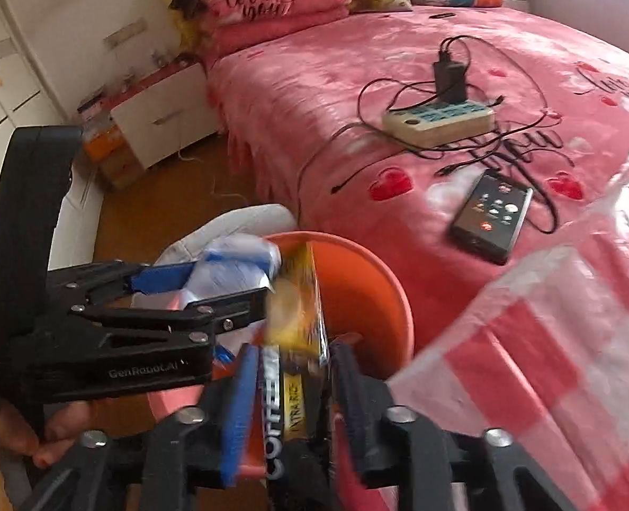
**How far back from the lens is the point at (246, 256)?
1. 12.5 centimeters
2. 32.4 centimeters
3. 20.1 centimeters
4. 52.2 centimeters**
3

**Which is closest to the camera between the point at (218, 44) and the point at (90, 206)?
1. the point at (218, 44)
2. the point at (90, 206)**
1

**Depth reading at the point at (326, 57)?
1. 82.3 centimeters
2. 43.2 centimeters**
1

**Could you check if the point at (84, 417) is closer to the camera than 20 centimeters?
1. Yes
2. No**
1

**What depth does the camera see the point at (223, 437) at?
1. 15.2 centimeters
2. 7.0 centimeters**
2

